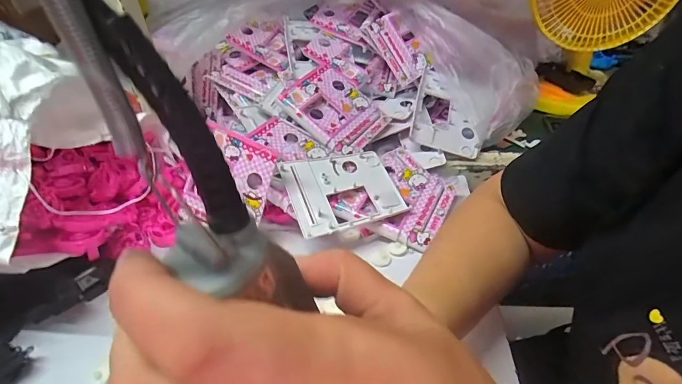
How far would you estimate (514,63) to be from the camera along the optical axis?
58.9 centimetres

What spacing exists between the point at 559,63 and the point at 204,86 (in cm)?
68.4

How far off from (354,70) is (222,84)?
21.2 centimetres

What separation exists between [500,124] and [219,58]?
18.79 inches

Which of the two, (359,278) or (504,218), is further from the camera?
(504,218)

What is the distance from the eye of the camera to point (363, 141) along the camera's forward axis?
564 mm

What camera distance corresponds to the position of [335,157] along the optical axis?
0.526 meters

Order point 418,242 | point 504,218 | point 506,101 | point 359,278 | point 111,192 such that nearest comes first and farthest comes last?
1. point 359,278
2. point 504,218
3. point 418,242
4. point 111,192
5. point 506,101

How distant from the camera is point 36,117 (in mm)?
393

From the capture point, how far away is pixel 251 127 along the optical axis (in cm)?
56.0

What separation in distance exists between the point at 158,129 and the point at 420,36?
1.435 ft

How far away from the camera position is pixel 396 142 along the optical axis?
60.5cm

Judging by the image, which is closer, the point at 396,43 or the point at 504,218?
the point at 504,218

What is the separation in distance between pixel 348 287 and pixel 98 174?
1.751ft

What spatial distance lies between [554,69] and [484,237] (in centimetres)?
60.0

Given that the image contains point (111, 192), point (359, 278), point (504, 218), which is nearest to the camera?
point (359, 278)

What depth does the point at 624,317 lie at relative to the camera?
0.228 metres

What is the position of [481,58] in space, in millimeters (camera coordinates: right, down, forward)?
(225, -212, 603)

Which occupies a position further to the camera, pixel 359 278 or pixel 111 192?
pixel 111 192

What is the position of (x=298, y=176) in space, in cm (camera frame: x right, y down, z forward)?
(-5.6, -2.0, 49.5)

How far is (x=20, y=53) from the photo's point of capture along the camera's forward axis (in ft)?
1.355

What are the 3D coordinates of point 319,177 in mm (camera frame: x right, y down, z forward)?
(-29, -19, 502)

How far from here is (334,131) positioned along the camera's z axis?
1.834 feet
